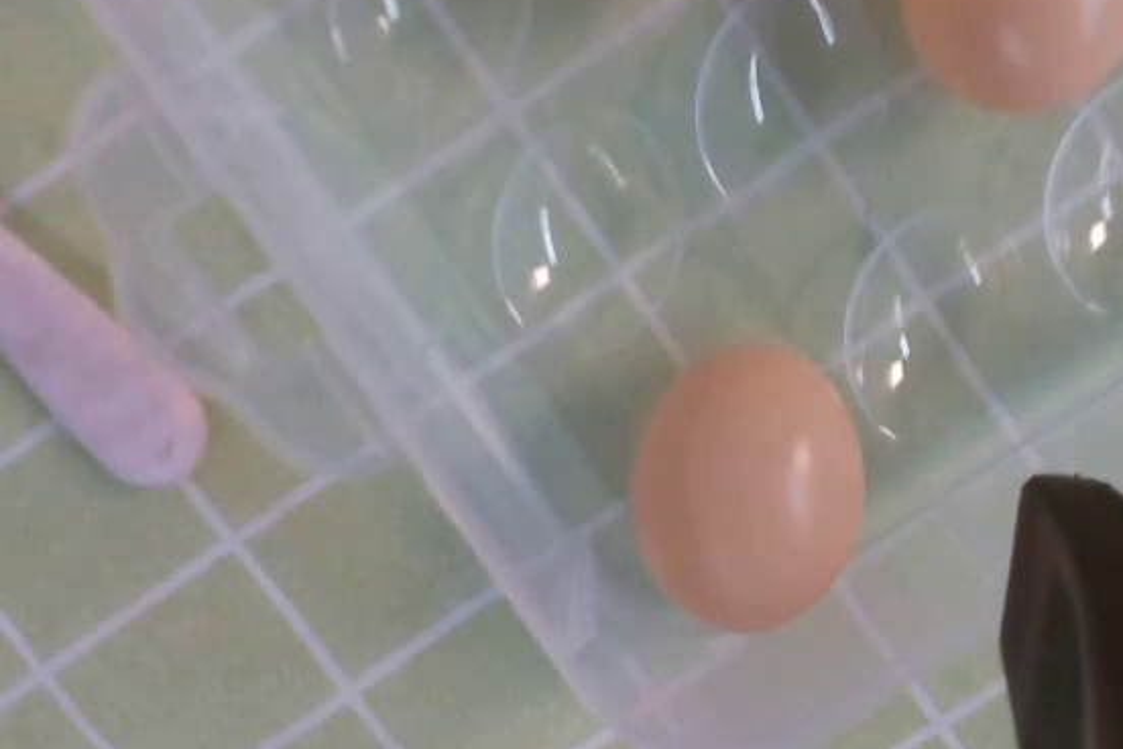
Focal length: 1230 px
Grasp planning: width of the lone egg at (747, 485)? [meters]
0.043 meters
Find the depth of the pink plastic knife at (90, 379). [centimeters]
24.3 centimeters
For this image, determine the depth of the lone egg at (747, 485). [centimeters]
21.5 centimeters
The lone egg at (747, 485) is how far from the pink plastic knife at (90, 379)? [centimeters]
13.0 centimeters
